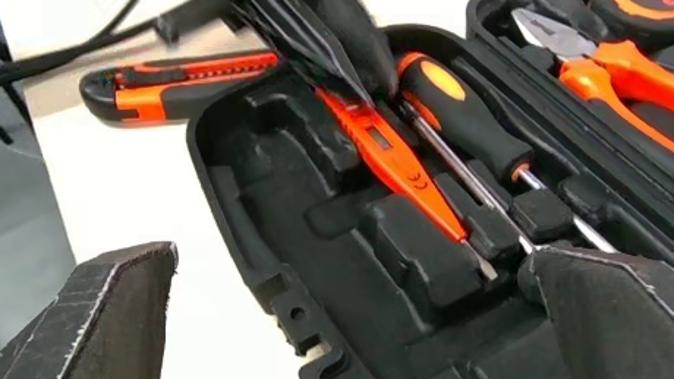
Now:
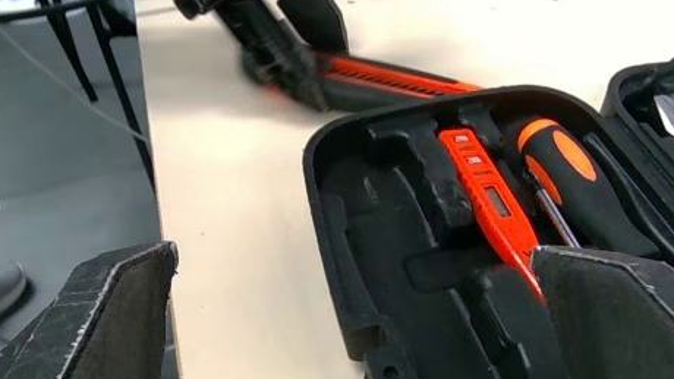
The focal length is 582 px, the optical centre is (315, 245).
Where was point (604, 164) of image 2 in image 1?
[473, 83]
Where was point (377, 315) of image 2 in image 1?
[278, 265]
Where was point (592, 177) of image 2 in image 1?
[462, 97]
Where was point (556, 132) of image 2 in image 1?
[423, 63]
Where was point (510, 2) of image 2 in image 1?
out of view
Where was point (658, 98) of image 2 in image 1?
[515, 12]
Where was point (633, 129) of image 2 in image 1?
[494, 44]
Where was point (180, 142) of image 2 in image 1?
[71, 151]
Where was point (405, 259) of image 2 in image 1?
[304, 212]
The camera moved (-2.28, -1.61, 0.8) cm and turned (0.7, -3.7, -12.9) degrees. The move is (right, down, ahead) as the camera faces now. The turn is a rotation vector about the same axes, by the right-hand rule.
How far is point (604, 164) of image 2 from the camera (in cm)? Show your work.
In image 1: (473, 83)
Lens distortion: small
Corrected for the turn = (473, 83) rotated by (-0.7, 3.7, 12.9) degrees = (546, 131)
Disparity in x = 546 − 604 = -58 px
Pixels from centre = 546 − 315 = 231 px
Depth = (focal length × move right − pixels from centre × move ahead) / disparity = (582 × (-2.28) − 231 × 0.8) / (-58) = (-1326.96 − 184.8) / (-58) = -1511.76 / (-58) = 26.1 cm
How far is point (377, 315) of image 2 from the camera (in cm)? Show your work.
In image 1: (278, 265)
Lens distortion: small
Corrected for the turn = (278, 265) rotated by (-0.7, 3.7, 12.9) degrees = (311, 267)
Disparity in x = 311 − 377 = -66 px
Pixels from centre = 311 − 315 = -4 px
Depth = (focal length × move right − pixels from centre × move ahead) / disparity = (582 × (-2.28) − (-4) × 0.8) / (-66) = (-1326.96 − (-3.2)) / (-66) = -1323.76 / (-66) = 20.1 cm
